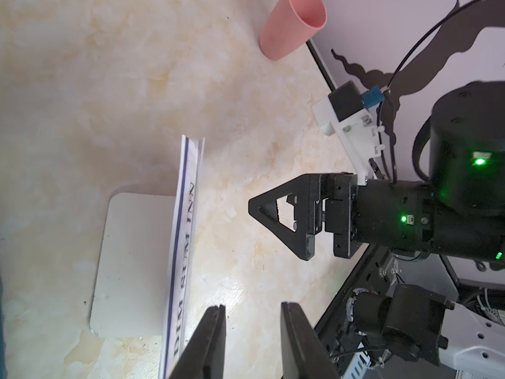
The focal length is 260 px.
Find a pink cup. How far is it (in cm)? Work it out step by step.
Position in the image: (298, 18)
Opposite edges: (273, 10), (312, 36)
Apparent size = √((312 - 273)² + (36 - 10)²) = 47 px
True size ≈ 7.4 cm
Distance from the camera = focal length × true size / apparent size = 260 × 7.4 / 47 = 40.9 cm
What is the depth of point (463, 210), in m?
0.176
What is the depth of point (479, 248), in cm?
18.7
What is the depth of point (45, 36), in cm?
30.0
